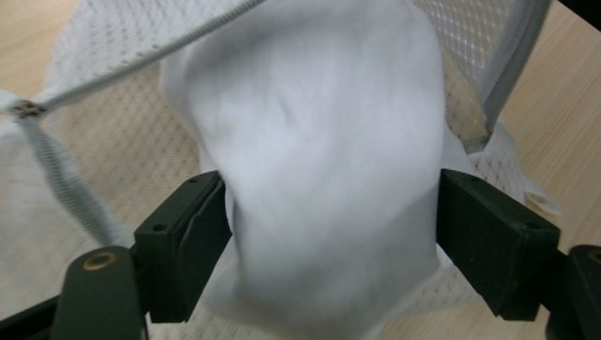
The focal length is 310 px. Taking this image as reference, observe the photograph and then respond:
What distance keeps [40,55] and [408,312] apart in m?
0.240

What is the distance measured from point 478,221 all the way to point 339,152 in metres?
0.036

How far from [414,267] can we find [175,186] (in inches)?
4.57

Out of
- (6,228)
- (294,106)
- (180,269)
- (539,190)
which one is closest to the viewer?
(180,269)

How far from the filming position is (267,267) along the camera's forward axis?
76 millimetres

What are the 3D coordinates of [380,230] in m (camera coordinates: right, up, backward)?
(0.020, -0.015, -0.078)

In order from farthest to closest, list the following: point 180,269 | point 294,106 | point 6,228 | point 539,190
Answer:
1. point 539,190
2. point 6,228
3. point 294,106
4. point 180,269

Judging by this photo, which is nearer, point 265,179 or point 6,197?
point 265,179

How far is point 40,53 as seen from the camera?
6.75 inches

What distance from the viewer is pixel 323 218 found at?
2.96 inches

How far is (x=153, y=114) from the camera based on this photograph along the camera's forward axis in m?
0.162

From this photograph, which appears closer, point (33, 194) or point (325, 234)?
point (325, 234)

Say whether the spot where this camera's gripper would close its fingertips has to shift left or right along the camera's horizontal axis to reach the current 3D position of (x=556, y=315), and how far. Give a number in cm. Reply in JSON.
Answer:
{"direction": "right", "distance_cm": 3.9}

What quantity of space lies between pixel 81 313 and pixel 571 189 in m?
0.248

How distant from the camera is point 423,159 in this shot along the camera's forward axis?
82 mm

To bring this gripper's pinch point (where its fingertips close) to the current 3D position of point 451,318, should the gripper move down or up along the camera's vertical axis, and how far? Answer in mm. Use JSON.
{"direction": "down", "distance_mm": 67}

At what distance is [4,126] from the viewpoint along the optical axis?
0.148 meters

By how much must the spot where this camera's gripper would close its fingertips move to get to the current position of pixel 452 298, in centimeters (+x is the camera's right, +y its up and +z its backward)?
(6.7, -5.7, -4.1)

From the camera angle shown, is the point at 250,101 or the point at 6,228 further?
the point at 6,228

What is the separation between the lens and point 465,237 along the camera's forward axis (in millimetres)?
75

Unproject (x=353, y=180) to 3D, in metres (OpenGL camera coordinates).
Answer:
(0.013, -0.003, -0.078)

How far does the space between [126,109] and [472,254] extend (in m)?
0.167

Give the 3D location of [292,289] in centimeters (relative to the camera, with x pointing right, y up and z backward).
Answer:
(-0.2, -3.0, -7.6)

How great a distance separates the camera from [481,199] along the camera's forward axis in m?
0.072

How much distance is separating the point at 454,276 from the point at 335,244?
4.26 inches

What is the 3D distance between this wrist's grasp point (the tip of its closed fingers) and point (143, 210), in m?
0.090

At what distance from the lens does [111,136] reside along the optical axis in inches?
6.08
